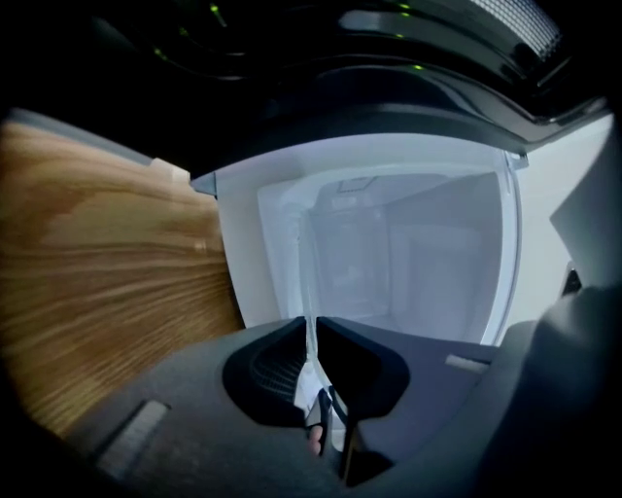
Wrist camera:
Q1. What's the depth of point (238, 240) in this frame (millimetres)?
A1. 79 millimetres

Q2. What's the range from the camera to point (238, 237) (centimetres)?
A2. 7.8 centimetres

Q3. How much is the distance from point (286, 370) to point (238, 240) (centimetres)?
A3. 8.8 centimetres

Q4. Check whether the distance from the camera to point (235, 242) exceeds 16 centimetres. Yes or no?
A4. no

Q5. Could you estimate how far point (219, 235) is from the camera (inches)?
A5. 4.1 inches

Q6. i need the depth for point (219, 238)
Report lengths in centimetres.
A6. 10.4 centimetres

